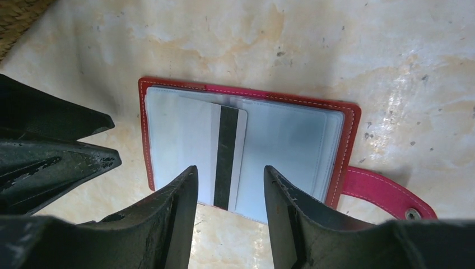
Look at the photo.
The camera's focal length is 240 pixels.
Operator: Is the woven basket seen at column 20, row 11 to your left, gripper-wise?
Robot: yes
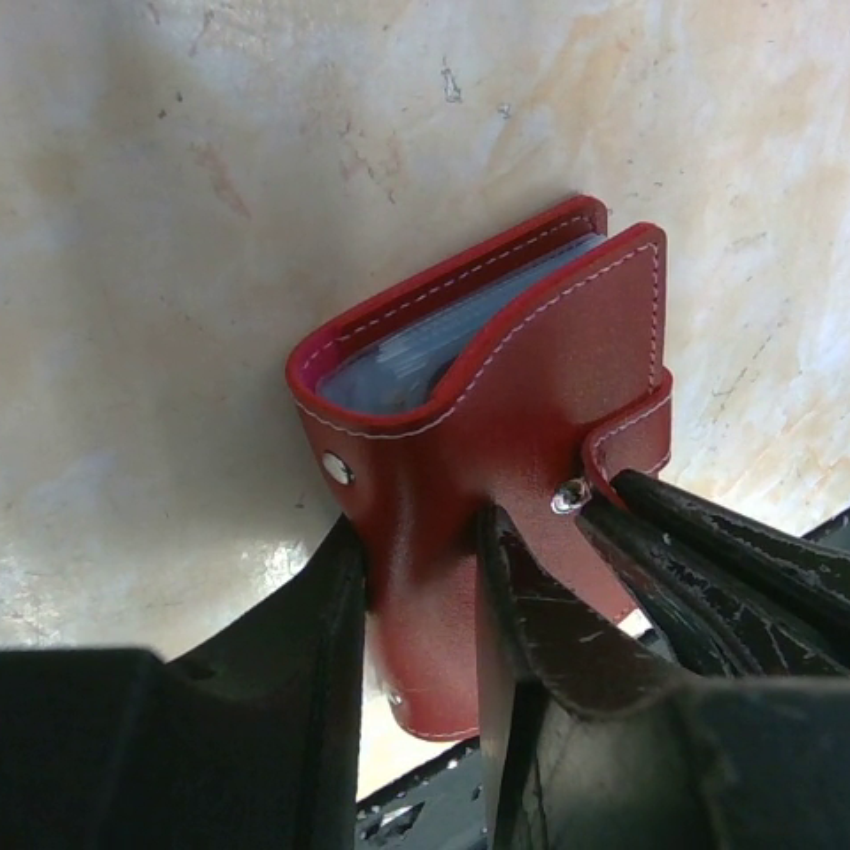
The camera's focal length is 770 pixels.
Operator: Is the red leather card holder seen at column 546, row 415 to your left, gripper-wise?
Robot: no
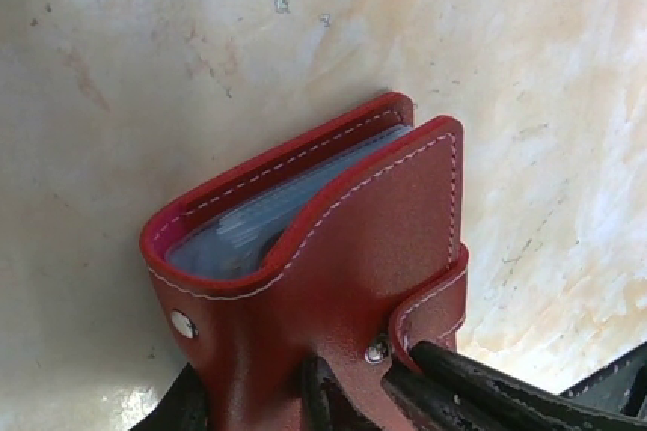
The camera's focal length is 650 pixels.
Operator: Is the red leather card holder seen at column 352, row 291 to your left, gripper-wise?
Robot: no
